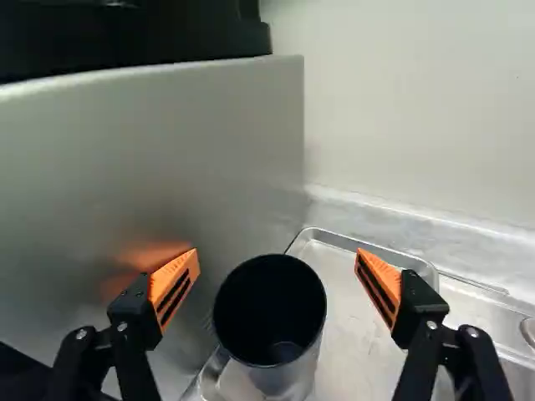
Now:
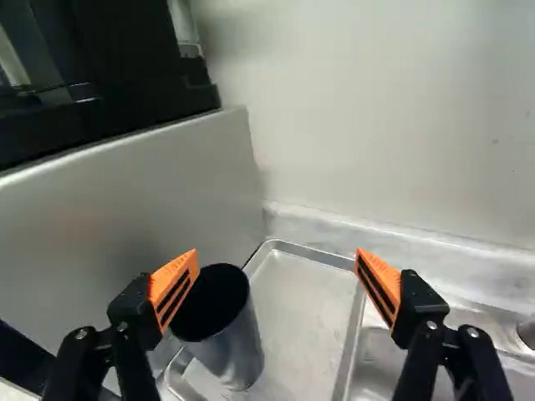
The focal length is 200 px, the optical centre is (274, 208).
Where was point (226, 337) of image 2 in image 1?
[300, 356]
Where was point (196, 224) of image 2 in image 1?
[241, 200]
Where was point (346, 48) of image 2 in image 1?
out of view
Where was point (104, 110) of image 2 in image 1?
[137, 25]
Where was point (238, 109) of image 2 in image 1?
[293, 58]
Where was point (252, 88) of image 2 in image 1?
[305, 39]
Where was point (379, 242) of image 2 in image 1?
[450, 237]
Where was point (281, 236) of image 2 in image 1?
[321, 223]
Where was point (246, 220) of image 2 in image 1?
[288, 202]
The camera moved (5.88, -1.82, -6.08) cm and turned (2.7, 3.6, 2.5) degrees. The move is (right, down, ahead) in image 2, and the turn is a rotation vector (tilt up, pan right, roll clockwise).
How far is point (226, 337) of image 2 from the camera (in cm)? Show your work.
In image 1: (300, 356)
Lens distortion: small
Corrected for the turn = (300, 356) rotated by (-2.7, -3.6, -2.5) degrees = (295, 369)
Disparity in x = 295 - 226 = 69 px
Pixels from centre = 295 - 274 = 21 px
Depth = (focal length × move right - pixels from centre × move ahead) / disparity = (200 × 5.88 - 21 × (-6.08)) / 69 = (1176 - (-127.68)) / 69 = 1303.68 / 69 = 18.9 cm
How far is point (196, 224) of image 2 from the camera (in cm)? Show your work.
In image 1: (241, 200)
Lens distortion: small
Corrected for the turn = (241, 200) rotated by (-2.7, -3.6, -2.5) degrees = (228, 211)
Disparity in x = 228 - 196 = 32 px
Pixels from centre = 228 - 274 = -46 px
Depth = (focal length × move right - pixels from centre × move ahead) / disparity = (200 × 5.88 - (-46) × (-6.08)) / 32 = (1176 - 279.68) / 32 = 896.32 / 32 = 28.0 cm
